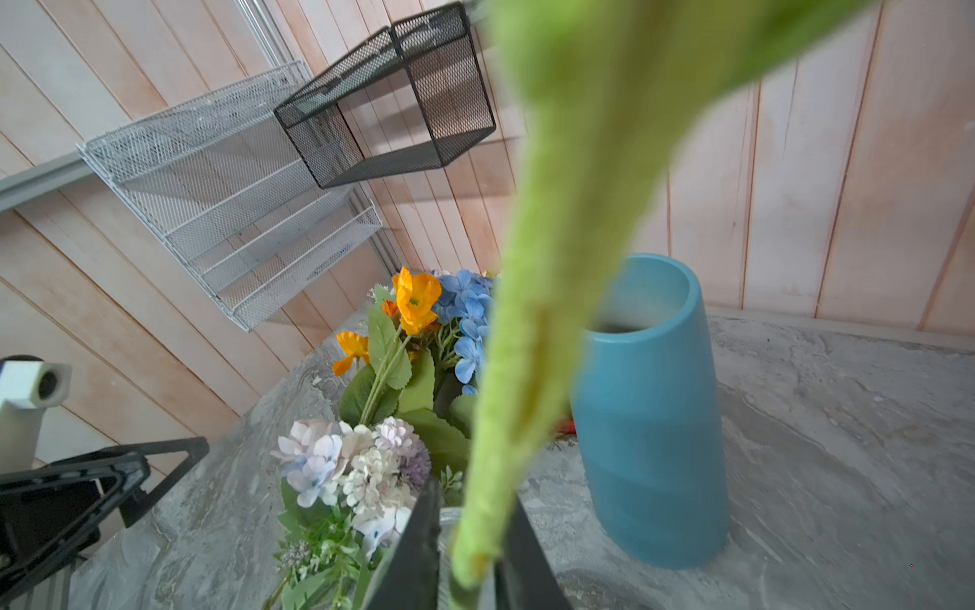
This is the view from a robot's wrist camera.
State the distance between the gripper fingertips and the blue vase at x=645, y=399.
I'd put it at 116 millimetres.
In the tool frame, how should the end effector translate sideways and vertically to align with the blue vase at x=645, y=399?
Move 91 millimetres right and 29 millimetres down.
